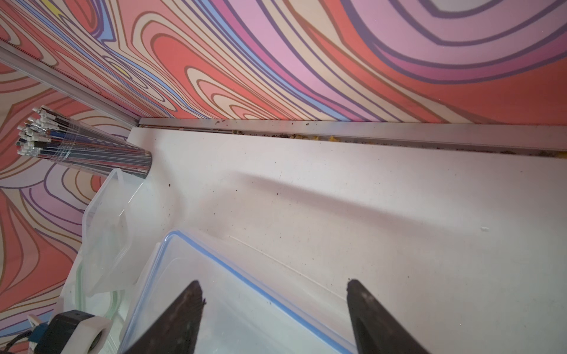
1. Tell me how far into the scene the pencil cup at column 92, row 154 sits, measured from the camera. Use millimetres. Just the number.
388
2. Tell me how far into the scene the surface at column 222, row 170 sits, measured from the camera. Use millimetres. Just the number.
337
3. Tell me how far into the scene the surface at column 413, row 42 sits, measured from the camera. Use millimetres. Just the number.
160
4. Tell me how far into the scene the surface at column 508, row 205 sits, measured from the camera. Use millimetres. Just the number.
155
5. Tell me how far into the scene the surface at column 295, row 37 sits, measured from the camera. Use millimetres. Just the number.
193
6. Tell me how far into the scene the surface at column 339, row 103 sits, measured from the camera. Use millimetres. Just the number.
254
